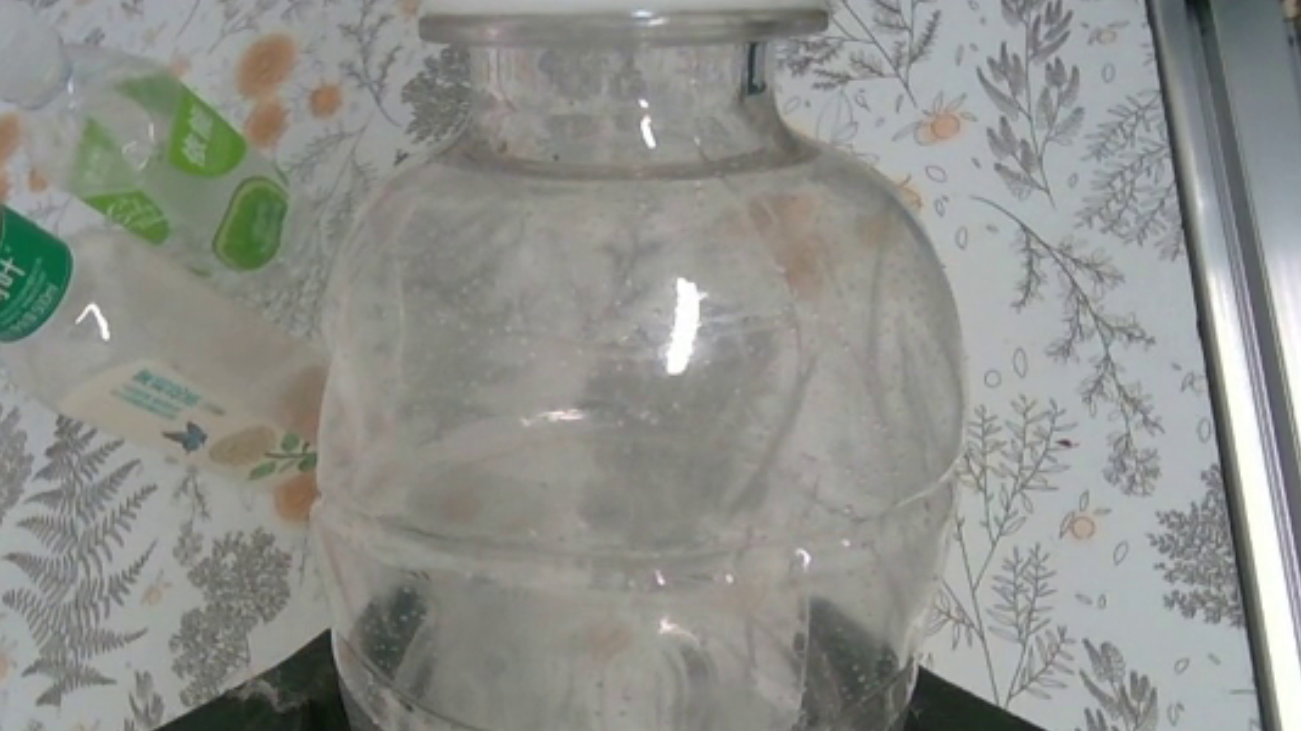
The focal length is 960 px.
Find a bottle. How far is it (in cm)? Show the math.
Pixel: (105, 327)
Edge pixels: (39, 399), (107, 230)
Span in pixels = √((107 - 39)² + (399 - 230)²) = 182 px
True span ≈ 6.4 cm
Depth = focal length × true span / span in pixels = 960 × 6.4 / 182 = 33.8 cm
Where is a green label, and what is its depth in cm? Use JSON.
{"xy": [18, 286], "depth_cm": 29.9}
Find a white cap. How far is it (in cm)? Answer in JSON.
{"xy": [8, 47], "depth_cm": 34.8}
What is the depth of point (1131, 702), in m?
0.31
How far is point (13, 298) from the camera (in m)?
0.30
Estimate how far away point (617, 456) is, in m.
0.08
